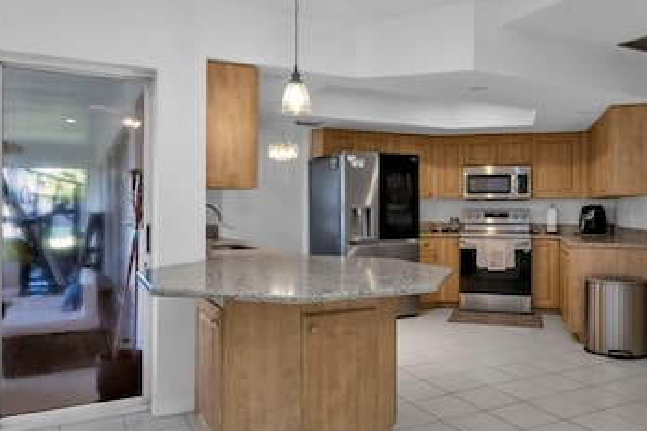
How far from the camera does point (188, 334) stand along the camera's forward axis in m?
3.52

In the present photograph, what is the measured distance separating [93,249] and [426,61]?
2.53 m

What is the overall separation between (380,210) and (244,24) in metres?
2.95

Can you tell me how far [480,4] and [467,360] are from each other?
2726 mm

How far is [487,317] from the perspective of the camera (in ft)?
19.9

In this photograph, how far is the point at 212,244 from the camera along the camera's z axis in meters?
4.53

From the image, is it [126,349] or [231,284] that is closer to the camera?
[231,284]

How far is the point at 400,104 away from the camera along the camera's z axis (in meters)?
5.96

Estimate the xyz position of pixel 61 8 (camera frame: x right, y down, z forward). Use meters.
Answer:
(-1.47, -1.17, 3.19)

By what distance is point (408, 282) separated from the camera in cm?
229

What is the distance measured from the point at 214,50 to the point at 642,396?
3.59m

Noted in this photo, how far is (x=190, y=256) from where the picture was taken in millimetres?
3516

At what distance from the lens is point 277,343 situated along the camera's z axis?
2442 millimetres

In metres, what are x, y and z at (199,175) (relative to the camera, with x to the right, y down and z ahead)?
(-0.77, -0.25, 3.52)

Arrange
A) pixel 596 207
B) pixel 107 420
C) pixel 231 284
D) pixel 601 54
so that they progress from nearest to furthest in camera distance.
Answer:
pixel 231 284 < pixel 107 420 < pixel 601 54 < pixel 596 207

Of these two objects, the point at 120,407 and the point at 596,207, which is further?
the point at 596,207

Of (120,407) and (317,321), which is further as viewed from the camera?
(120,407)

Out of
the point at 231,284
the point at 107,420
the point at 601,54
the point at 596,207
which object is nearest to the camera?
the point at 231,284

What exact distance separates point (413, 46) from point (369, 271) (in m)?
1.88

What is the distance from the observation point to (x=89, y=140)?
3.50 m

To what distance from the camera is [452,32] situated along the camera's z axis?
3.66 metres

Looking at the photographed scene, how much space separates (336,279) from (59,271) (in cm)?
190

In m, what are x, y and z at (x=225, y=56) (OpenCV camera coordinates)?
(-0.63, -1.04, 3.61)
